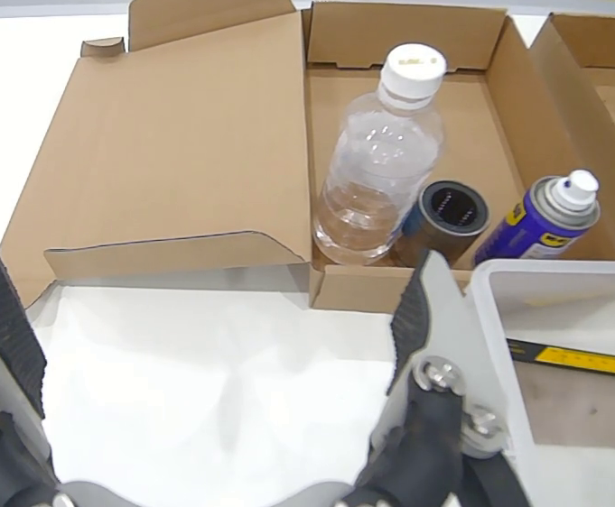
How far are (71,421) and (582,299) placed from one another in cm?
36.8

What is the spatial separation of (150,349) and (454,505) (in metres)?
0.23

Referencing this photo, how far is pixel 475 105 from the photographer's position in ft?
1.64

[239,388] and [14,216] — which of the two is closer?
[239,388]

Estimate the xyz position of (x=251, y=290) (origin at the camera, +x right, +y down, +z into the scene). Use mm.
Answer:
(-46, 31, 358)

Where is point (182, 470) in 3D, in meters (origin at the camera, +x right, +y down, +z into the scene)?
(-0.083, 0.148, 0.286)

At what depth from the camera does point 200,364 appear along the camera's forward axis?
323 millimetres

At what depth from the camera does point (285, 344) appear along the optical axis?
13.42 inches

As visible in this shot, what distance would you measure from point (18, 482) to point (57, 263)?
0.858ft

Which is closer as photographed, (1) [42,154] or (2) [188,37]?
(1) [42,154]

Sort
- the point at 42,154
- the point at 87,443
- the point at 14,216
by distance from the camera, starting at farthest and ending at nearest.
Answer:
the point at 42,154 > the point at 14,216 > the point at 87,443

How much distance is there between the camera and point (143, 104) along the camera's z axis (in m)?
0.42

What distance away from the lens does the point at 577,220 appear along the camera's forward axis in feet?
1.02

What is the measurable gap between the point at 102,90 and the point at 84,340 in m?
0.28

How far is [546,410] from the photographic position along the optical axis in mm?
342

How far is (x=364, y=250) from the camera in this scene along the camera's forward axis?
14.05 inches

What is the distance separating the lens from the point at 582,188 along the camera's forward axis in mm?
300
